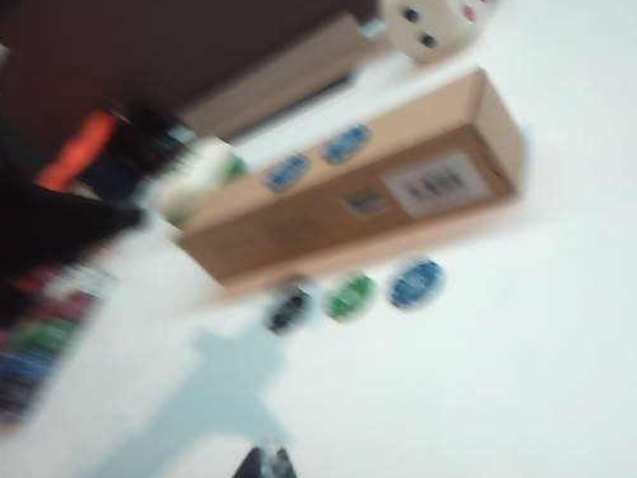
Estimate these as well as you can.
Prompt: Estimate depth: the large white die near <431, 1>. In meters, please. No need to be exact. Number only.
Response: 0.56

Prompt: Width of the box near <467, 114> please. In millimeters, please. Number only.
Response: 85

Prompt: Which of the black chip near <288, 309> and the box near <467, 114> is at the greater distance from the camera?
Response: black chip

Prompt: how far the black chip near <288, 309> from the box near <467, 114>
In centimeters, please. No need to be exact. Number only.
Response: 20

